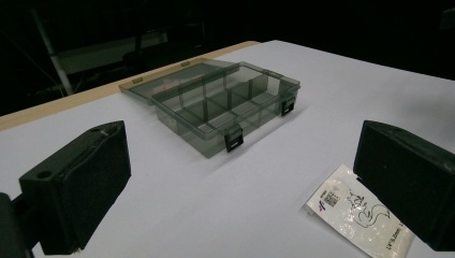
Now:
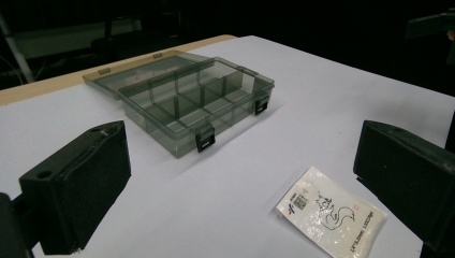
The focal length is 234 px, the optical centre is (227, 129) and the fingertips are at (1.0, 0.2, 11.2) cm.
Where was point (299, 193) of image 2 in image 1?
[329, 190]
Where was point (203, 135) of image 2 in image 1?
[232, 136]
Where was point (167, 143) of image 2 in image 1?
[198, 144]
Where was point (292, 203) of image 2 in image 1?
[322, 200]
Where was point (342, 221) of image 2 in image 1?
[377, 219]
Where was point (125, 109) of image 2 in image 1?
[157, 113]
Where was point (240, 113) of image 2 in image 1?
[267, 114]
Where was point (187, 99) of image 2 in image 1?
[214, 103]
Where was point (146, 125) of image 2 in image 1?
[178, 128]
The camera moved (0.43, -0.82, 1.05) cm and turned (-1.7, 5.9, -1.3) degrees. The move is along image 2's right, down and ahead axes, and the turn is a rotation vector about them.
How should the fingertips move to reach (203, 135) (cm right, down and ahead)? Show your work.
In image 1: (232, 136)
Lens distortion: small
Corrected for the turn = (232, 136) rotated by (1.7, -5.9, 1.3) degrees = (208, 129)
Parallax in y = 129 − 135 = -6 px, too small to triangulate
Estimated depth ≈ 27.7 cm
Right of the camera = (x − centre x) × depth ÷ focal length = (203 − 227) × 27.7 ÷ 234 = -2.8 cm
Down from the camera = (y − centre y) × depth ÷ focal length = (135 − 129) × 27.7 ÷ 234 = 0.7 cm
From the fingertips = (right, down, depth) − fingertips = (-2.8, 0.7, 27.7) − (1.0, 0.2, 11.2) = (-3.8, 0.5, 16.5) cm
If I closed now, would that point be between the fingertips? no
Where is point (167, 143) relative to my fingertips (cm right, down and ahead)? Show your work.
In image 1: (198, 144)
Lens distortion: small
Corrected for the turn = (198, 144) rotated by (1.7, -5.9, 1.3) degrees = (173, 136)
Parallax in y = 136 − 143 = -7 px, too small to triangulate
Estimated depth ≈ 27.8 cm
Right of the camera = (x − centre x) × depth ÷ focal length = (167 − 227) × 27.8 ÷ 234 = -7.1 cm
Down from the camera = (y − centre y) × depth ÷ focal length = (143 − 129) × 27.8 ÷ 234 = 1.7 cm
From the fingertips = (right, down, depth) − fingertips = (-7.1, 1.7, 27.8) − (1.0, 0.2, 11.2) = (-8.1, 1.5, 16.6) cm
If I closed now, would that point be between the fingertips? no
